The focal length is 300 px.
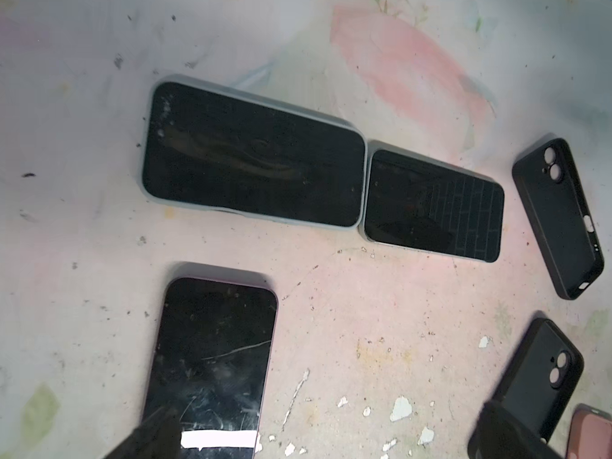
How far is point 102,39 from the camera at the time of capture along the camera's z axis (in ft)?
0.666

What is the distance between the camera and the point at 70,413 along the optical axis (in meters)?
0.183

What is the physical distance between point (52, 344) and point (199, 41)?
198mm

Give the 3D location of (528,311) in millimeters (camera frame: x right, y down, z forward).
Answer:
(227, 78, 291)

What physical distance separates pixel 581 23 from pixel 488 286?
318 mm

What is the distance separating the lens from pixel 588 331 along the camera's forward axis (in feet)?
1.035

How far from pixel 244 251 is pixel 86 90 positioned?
13.1 cm

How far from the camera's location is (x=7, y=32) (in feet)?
0.624

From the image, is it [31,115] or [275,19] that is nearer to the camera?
[31,115]

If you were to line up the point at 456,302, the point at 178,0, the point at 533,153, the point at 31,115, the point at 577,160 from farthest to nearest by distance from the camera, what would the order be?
the point at 577,160, the point at 533,153, the point at 456,302, the point at 178,0, the point at 31,115

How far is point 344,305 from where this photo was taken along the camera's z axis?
0.236m

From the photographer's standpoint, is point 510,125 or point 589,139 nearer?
point 510,125

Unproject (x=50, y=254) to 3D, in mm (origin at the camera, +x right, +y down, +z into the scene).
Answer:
(-146, 14, 187)

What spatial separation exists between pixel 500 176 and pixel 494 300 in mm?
114

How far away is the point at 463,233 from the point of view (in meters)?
0.264

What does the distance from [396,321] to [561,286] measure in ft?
0.642

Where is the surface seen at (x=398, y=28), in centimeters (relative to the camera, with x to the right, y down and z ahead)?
(8.2, -16.3, 26.7)

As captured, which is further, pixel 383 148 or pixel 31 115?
pixel 383 148

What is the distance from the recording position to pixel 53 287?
18.6 cm

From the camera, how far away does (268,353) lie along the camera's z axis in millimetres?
207

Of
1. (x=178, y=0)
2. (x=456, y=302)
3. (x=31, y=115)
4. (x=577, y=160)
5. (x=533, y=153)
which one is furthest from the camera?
(x=577, y=160)

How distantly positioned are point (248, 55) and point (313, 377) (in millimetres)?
226

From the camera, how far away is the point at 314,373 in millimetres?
225
